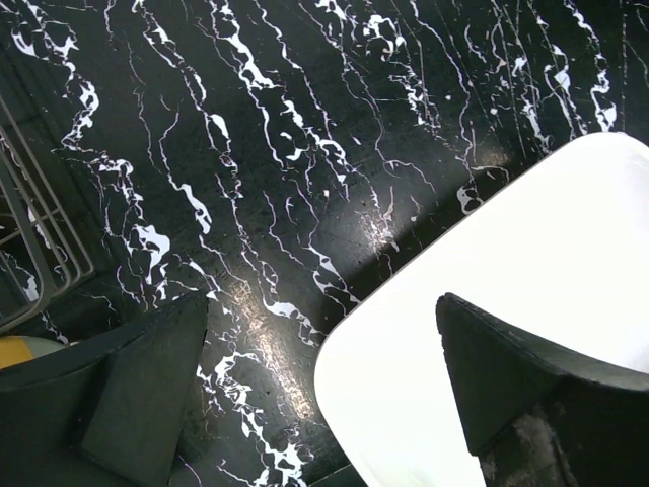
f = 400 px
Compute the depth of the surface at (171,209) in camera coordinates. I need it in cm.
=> 38.2
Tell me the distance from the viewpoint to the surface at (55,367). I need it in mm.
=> 74
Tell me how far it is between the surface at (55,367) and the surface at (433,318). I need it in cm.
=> 36.2
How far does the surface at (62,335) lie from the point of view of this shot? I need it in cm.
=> 37.9
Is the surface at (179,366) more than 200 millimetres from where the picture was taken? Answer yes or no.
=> no
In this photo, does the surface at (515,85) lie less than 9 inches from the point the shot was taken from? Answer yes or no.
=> no
